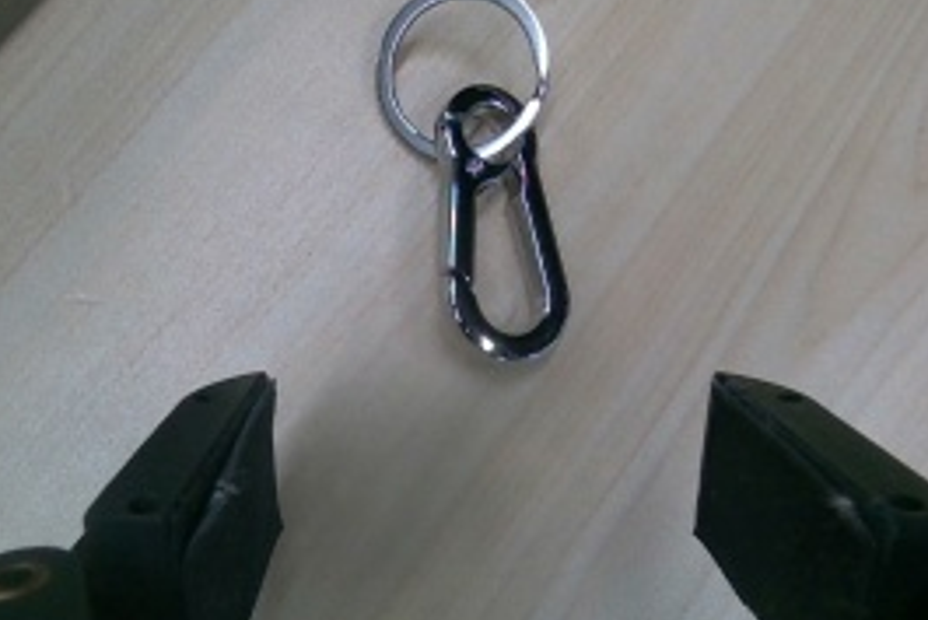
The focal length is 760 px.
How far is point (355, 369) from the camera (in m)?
0.132
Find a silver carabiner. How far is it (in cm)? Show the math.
Location: (471, 173)
Edge pixels: (463, 89), (523, 359)
Span in the image = sqrt((523 - 463)**2 + (359 - 89)**2) = 277 px
True span ~ 4.9 cm
Depth = focal length * true span / span in the image = 760 * 4.9 / 277 = 13.4 cm
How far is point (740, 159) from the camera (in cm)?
14.4
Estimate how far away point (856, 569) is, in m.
0.070
